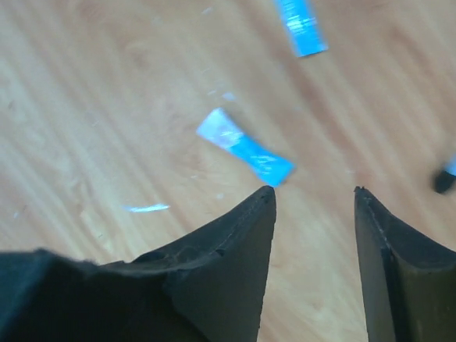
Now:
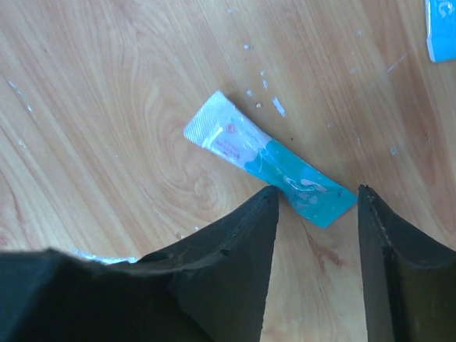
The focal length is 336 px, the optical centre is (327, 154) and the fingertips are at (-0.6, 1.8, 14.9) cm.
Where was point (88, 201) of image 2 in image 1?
[128, 173]
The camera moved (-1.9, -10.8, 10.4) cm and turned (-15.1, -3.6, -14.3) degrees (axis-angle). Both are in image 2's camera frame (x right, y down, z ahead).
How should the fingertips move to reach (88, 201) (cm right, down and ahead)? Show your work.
In image 1: (128, 173)
Lens distortion: small
Without the rotation = (128, 173) rotated by (15.1, 3.6, 14.3) degrees = (161, 37)
Shift in y = 37 − 201 = -164 px
Pixels from centre = 37 − 154 = -117 px
Depth = (focal length × move down − pixels from centre × move ahead) / shift = (336 × (-10.8) − (-117) × 10.4) / (-164) = (-3628.8 − (-1216.8)) / (-164) = -2412 / (-164) = 14.7 cm
Right of the camera ≈ -10.6 cm
Down from the camera ≈ 2.0 cm
From the fingertips = (right, down, depth) − fingertips = (-10.6, 2.0, 14.7) − (-0.6, 1.8, 14.9) = (-10.0, 0.2, -0.2) cm
Between the fingers? no
